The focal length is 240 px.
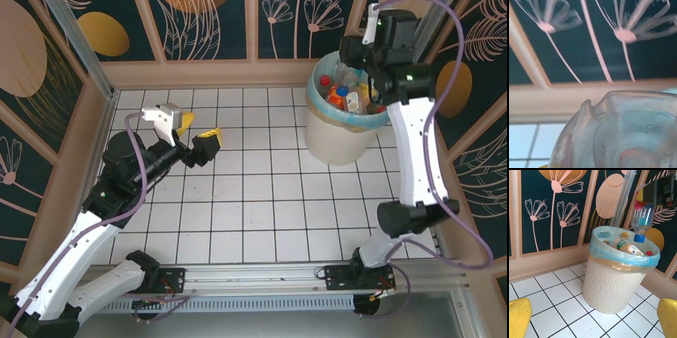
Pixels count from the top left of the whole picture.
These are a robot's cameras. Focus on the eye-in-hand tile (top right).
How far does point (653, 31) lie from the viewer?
1.440 feet

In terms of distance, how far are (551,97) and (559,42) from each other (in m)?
0.19

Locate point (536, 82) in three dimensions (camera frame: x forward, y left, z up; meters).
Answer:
(0.602, 0.133, 0.003)

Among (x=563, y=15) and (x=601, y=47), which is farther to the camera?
(x=601, y=47)

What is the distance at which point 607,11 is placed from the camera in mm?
423

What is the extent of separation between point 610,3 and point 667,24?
0.11 meters

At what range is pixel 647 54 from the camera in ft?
1.59

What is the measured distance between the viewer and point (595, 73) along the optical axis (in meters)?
0.55

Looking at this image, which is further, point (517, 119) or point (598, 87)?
point (517, 119)

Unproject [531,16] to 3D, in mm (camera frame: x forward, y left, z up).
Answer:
(454, 110, 122)

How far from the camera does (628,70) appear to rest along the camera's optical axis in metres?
0.53

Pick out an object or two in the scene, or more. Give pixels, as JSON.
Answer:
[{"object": "clear bottle", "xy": [642, 160]}]

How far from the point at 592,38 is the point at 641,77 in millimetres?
151

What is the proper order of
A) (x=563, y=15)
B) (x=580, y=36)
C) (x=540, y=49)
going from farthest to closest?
(x=540, y=49), (x=580, y=36), (x=563, y=15)

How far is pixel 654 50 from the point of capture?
475 mm

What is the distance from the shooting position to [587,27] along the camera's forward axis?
0.45 meters

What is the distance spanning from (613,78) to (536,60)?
0.564 feet

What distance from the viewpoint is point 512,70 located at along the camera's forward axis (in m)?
0.58
